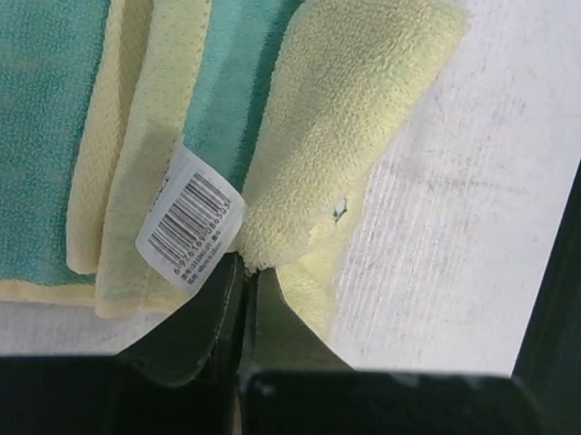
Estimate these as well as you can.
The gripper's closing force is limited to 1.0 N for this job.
Input: Is the spot at pixel (176, 370) less than 40 mm away from where the picture was taken? Answer yes or no.
Output: no
Input: Length of the straight line joining the white barcode label @ (190, 220) and the spot at pixel (488, 191) in millimeters? Number only.
Output: 177
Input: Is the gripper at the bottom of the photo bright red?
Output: No, it's black.
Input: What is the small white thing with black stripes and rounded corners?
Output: A barcode label
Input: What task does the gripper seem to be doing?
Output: It seems to be gripping and handling a cloth on a white surface.
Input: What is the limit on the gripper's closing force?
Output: 1.0 N
